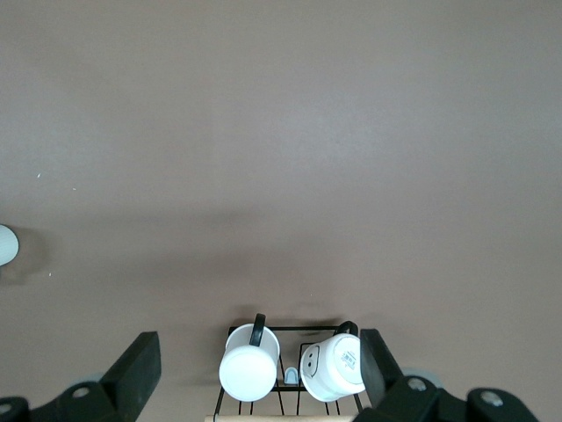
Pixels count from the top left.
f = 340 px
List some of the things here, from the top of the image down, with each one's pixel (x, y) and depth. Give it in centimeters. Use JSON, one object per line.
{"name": "white round object", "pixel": [9, 242], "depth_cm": 60.1}
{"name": "white mug", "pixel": [248, 366], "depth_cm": 50.2}
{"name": "white mug", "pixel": [330, 369], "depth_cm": 49.6}
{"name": "white round object", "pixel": [248, 374], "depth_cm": 50.1}

